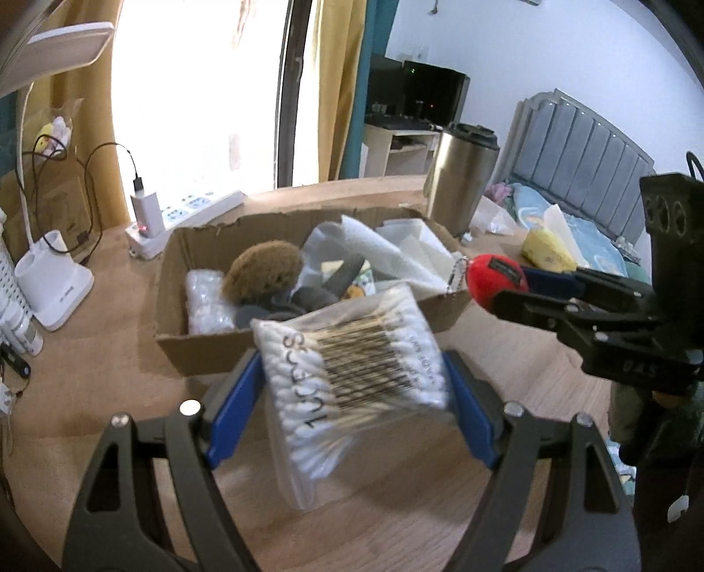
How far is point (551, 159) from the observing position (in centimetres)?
146.4

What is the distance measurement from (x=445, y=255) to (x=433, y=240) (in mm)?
18

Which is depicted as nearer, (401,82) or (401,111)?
(401,82)

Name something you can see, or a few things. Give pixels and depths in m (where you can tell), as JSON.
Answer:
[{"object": "cardboard box", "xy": [211, 347], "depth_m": 0.157}, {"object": "wooden table", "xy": [110, 352]}]

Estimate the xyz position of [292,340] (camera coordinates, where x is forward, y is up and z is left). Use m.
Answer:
(0.100, -0.021, 0.022)

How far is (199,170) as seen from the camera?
1121 millimetres

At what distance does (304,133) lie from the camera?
43.24 inches

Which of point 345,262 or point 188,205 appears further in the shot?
point 188,205

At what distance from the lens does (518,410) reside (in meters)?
0.07

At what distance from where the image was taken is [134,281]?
0.25 metres

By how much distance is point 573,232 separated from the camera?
1.27 m

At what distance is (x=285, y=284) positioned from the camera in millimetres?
223

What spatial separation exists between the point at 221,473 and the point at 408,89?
6.643 feet

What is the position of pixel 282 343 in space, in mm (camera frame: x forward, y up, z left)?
(99, -22, 26)

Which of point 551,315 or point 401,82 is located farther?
point 401,82

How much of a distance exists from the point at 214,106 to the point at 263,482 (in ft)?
4.51

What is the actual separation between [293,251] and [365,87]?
103.3 cm

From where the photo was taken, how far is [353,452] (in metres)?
0.17
